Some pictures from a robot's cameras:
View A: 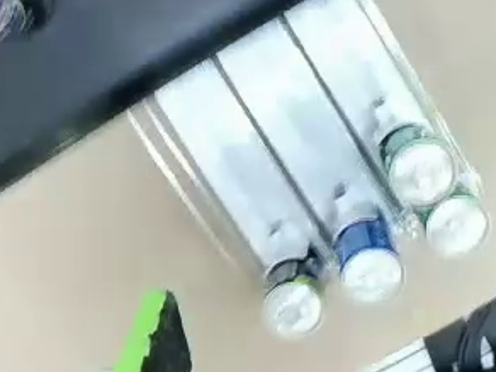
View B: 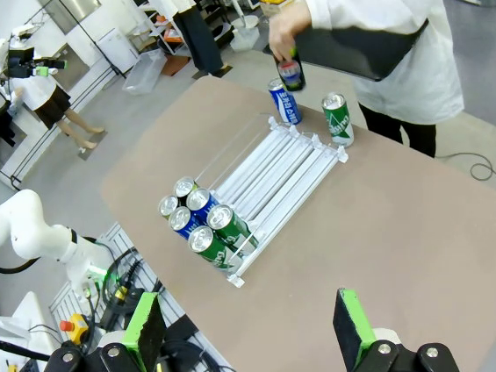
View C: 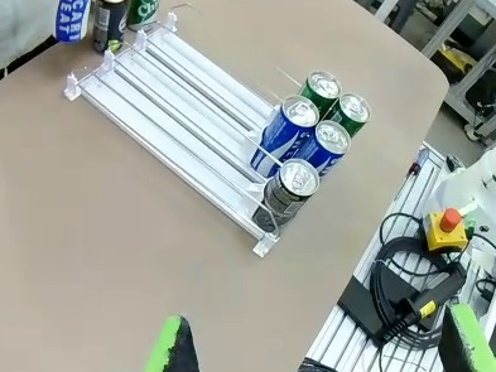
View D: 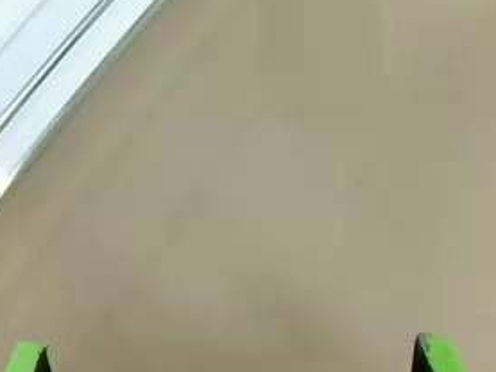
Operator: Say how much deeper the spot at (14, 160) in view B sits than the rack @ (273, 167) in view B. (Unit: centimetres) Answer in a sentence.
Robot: The distance from the camera to the spot at (14, 160) in view B exceeds that to the rack @ (273, 167) in view B by 264.8 cm.
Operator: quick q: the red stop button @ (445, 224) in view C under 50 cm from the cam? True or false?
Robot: False
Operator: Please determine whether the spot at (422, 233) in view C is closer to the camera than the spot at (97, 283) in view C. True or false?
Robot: False
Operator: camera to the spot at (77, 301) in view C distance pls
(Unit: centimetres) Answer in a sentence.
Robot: The camera sees the spot at (77, 301) in view C at a depth of 51.5 cm.
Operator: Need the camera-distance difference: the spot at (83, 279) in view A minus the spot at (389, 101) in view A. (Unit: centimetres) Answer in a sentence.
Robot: Along the viewing axis, the spot at (83, 279) in view A lies beyond the spot at (389, 101) in view A by 9.3 cm.
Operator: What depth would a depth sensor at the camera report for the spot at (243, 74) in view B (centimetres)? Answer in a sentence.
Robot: Looking through the camera, the spot at (243, 74) in view B is about 275.2 cm away.
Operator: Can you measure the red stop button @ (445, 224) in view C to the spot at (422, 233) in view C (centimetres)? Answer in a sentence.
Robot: As the crow flies, the red stop button @ (445, 224) in view C to the spot at (422, 233) in view C is 9.1 cm.
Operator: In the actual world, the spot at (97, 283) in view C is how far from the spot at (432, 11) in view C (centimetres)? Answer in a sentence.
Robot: The Euclidean distance from the spot at (97, 283) in view C to the spot at (432, 11) in view C measures 317.0 cm.
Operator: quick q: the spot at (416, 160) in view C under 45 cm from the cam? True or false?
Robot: False
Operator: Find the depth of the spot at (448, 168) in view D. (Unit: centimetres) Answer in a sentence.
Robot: The z-distance from the camera to the spot at (448, 168) in view D is 25.4 cm.
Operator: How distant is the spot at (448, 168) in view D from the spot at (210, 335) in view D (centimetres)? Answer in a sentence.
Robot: Measured point to point, the spot at (210, 335) in view D and the spot at (448, 168) in view D are 11.4 cm apart.
